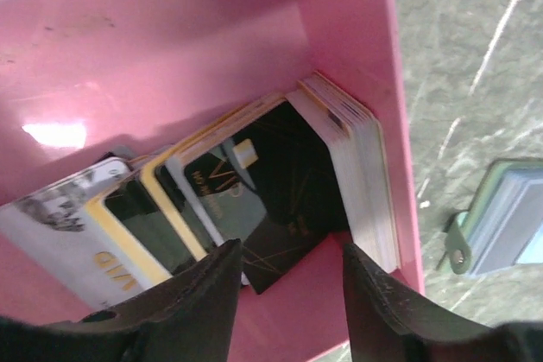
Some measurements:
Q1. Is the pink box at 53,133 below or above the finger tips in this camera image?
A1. Above.

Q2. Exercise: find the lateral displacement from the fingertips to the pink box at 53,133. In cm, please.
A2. Left 9.0 centimeters.

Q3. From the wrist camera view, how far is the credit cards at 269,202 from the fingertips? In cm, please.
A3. 3.2 centimeters.

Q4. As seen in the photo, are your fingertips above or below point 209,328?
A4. Above.

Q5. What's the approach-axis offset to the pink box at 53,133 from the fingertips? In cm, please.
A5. 2.7 centimeters.

